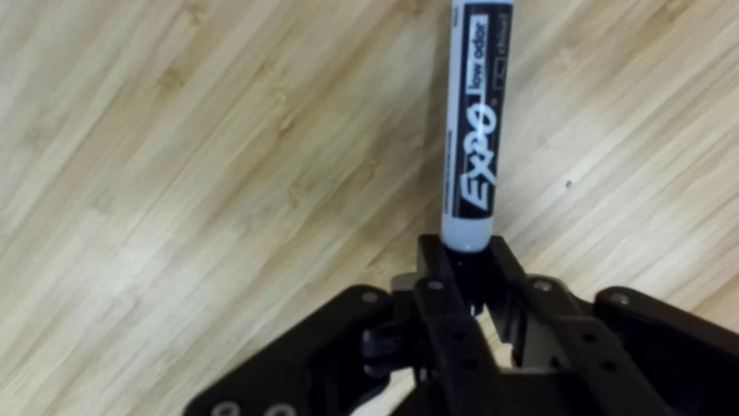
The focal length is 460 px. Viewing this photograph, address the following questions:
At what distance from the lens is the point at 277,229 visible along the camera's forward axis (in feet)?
0.59

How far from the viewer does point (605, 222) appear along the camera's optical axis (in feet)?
0.64

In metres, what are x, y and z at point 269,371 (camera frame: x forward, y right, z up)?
(0.093, -0.020, -0.033)

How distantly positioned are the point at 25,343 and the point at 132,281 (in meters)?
0.05

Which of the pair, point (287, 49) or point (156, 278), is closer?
point (287, 49)

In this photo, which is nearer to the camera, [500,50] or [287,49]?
[500,50]

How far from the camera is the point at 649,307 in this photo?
0.12 meters

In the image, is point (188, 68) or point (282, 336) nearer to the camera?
point (282, 336)

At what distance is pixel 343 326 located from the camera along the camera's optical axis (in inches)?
4.22

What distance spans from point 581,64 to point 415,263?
10.0 centimetres

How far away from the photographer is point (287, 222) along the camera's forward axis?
0.18 m

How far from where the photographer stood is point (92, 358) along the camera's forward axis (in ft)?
0.64

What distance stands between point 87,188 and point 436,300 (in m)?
0.13

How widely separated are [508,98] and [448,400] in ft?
0.41

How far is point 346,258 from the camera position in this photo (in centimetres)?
19.0

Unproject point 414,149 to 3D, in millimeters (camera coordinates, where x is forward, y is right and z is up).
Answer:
(174, 17, 22)

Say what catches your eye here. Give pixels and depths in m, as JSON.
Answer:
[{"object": "marker", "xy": [479, 121], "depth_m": 0.140}]

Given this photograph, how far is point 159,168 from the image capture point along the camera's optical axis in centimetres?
16.4
